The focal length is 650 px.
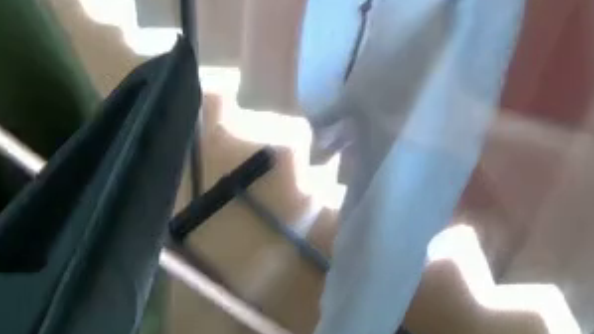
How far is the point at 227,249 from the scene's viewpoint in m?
1.222

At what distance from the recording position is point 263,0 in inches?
42.72

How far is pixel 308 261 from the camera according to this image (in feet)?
3.952

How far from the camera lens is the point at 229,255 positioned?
4.020 feet
